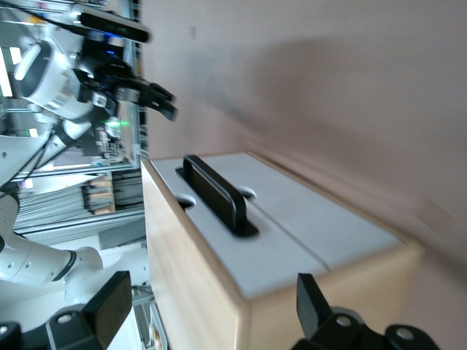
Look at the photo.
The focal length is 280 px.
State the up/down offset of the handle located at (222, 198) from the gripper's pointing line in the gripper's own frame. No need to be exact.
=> I'd say 20 mm up.
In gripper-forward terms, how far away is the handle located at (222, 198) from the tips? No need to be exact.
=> 141 mm ahead.
